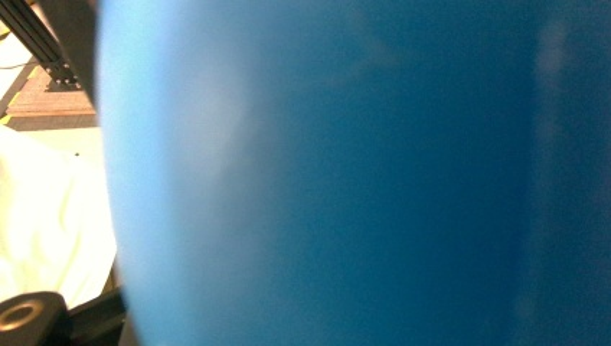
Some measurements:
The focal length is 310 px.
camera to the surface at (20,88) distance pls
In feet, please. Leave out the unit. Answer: 4.2
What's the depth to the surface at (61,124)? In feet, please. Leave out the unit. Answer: 4.0
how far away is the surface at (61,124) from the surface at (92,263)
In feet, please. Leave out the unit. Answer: 3.9
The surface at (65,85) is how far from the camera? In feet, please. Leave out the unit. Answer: 4.4
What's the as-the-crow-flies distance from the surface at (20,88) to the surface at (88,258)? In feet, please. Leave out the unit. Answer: 4.7
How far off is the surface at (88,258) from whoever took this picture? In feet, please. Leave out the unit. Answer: 1.1
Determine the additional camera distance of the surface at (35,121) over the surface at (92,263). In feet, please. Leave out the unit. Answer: 2.9
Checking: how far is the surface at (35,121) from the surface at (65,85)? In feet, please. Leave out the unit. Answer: 0.7
